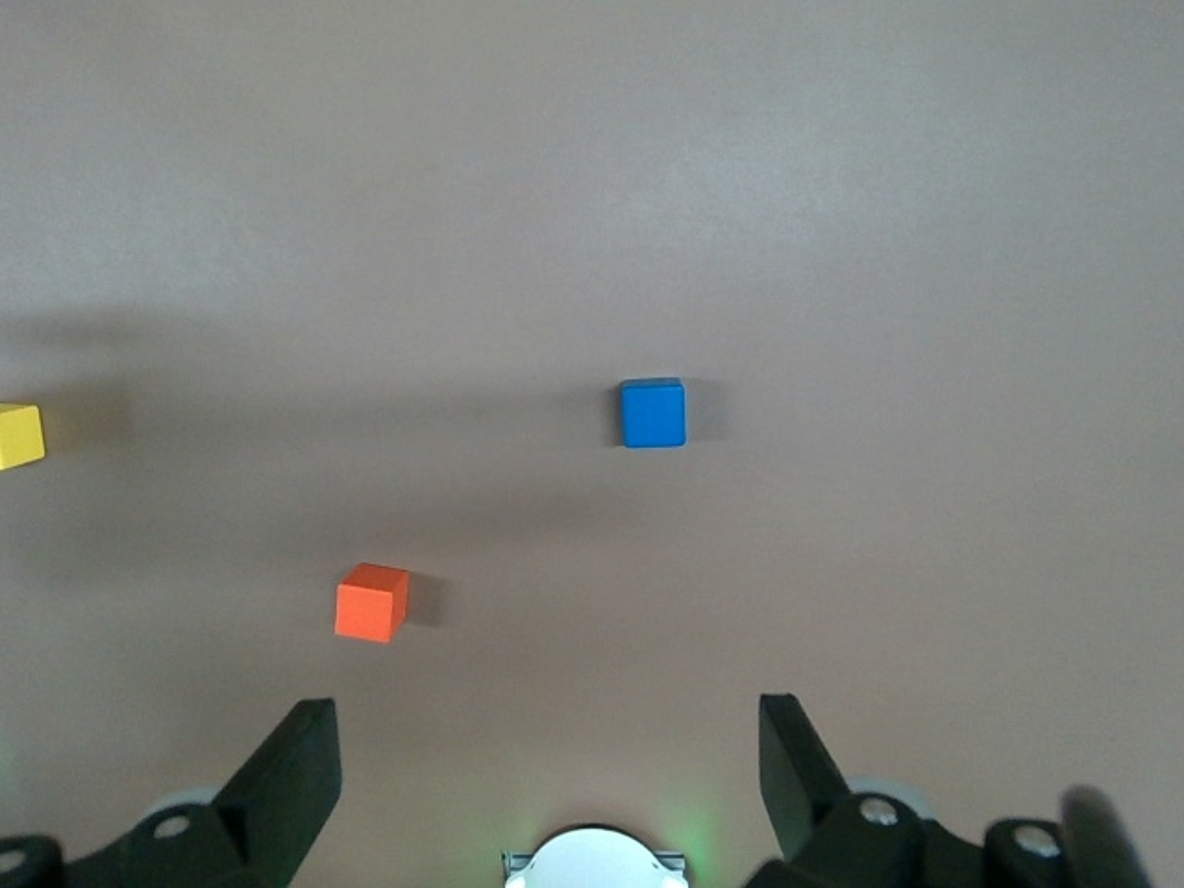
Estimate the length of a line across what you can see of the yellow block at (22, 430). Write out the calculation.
Actual size ~ 5.1 cm
Endpoints: (22, 406), (22, 463)
Size in the image = 463 - 406 = 57 px
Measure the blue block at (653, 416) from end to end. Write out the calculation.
Actual size ~ 5.3 cm
Endpoints: (653, 380), (653, 446)
Size in the image = 446 - 380 = 66 px
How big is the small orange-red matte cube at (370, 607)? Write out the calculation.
Actual size ~ 6.4 cm
Endpoints: (366, 638), (376, 567)
Size in the image = sqrt((376 - 366)**2 + (638 - 567)**2) = 72 px
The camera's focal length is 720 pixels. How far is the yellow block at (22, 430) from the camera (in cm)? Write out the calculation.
Distance = focal length * actual size / size in the image = 720 * 5.1 / 57 = 64.4 cm
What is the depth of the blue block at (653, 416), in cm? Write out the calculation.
Distance = focal length * actual size / size in the image = 720 * 5.3 / 66 = 57.8 cm
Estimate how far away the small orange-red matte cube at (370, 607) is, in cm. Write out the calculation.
Distance = focal length * actual size / size in the image = 720 * 6.4 / 72 = 64.0 cm
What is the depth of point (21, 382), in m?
0.646
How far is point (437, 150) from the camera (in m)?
0.581
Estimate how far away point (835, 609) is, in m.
0.652
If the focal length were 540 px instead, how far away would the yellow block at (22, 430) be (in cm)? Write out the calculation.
Distance = focal length * actual size / size in the image = 540 * 5.1 / 57 = 48.3 cm
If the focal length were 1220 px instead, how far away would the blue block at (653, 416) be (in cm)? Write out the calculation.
Distance = focal length * actual size / size in the image = 1220 * 5.3 / 66 = 98.0 cm
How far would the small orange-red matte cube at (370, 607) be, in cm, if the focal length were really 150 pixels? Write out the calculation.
Distance = focal length * actual size / size in the image = 150 * 6.4 / 72 = 13.3 cm
